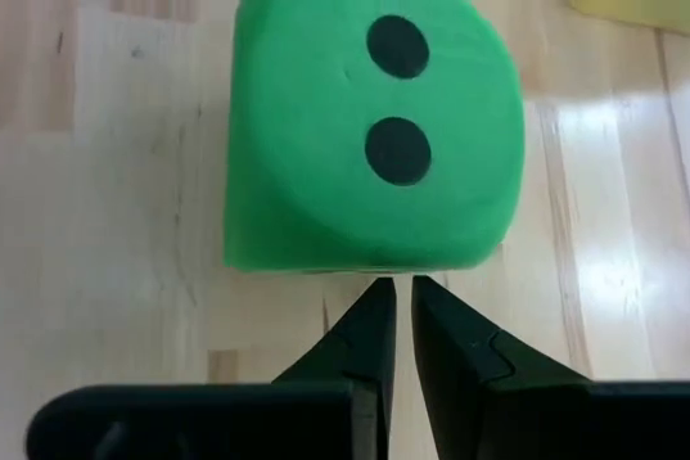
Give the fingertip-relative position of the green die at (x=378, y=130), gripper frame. The move is 0.9 centimeters to the left, 4.3 centimeters up and 0.4 centimeters forward.
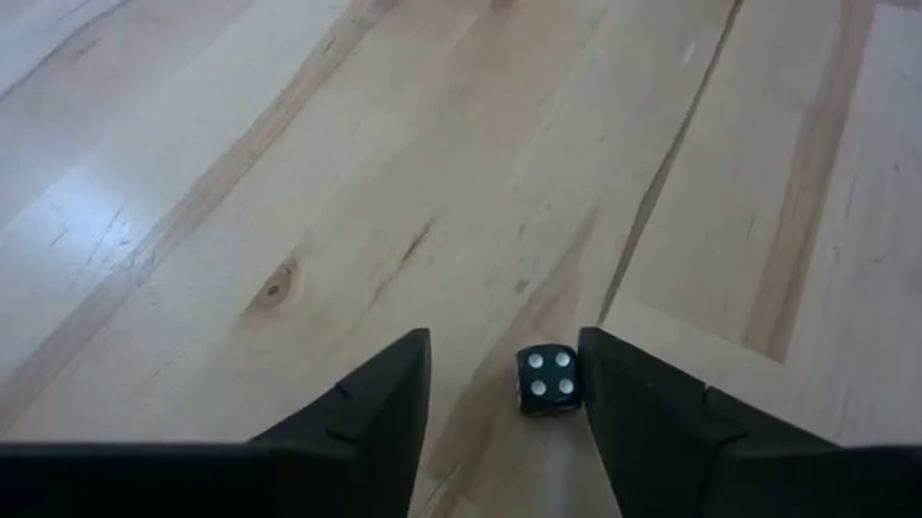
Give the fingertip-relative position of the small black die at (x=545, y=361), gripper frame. The move is 0.9 centimeters to the right, 0.5 centimeters down and 0.0 centimeters forward.
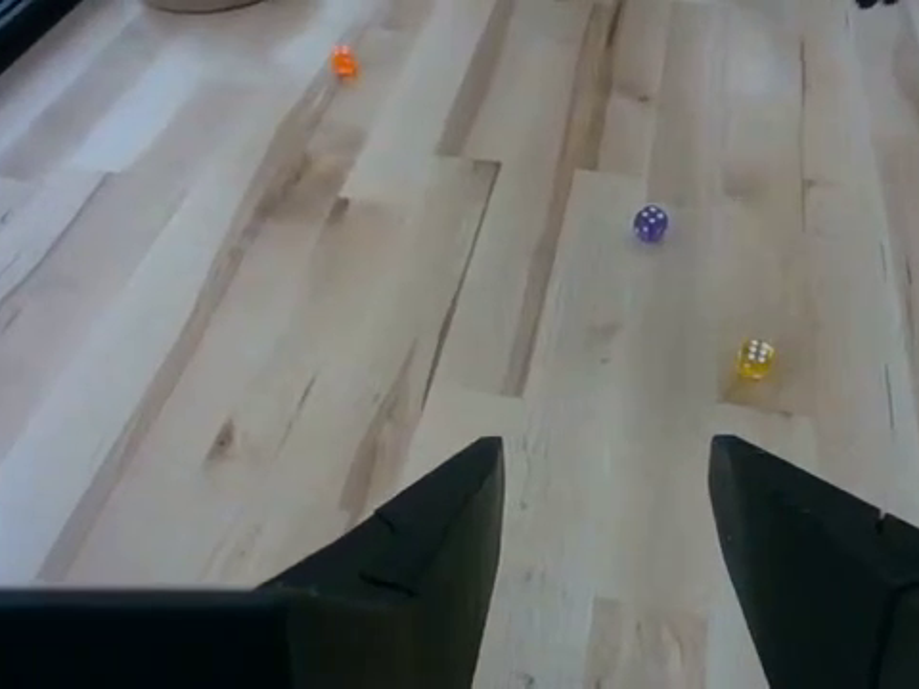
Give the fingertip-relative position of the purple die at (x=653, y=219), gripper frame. The move is 4.1 centimeters to the right, 0.8 centimeters up and 23.7 centimeters forward.
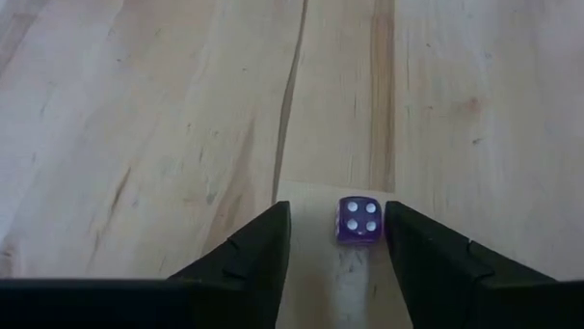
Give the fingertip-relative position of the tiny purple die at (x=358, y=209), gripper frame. The move is 0.6 centimeters to the right, 0.3 centimeters up and 0.4 centimeters back.
